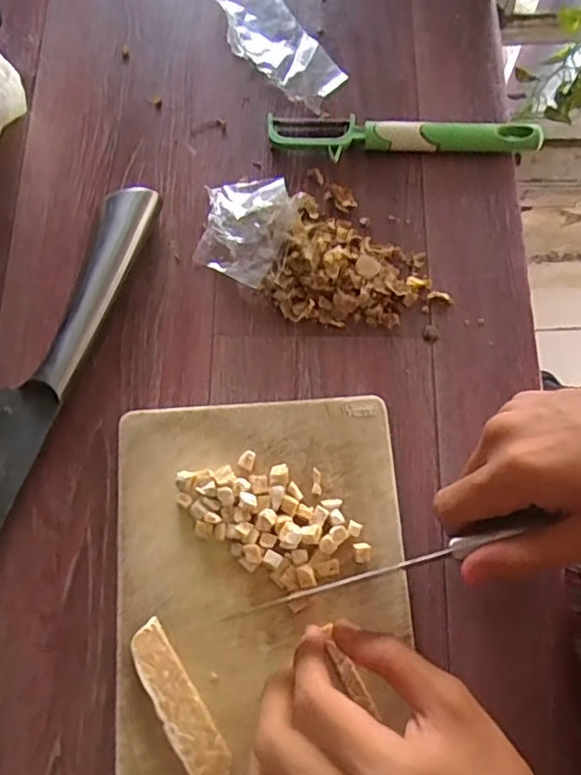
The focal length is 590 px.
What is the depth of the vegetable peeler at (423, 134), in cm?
37.6
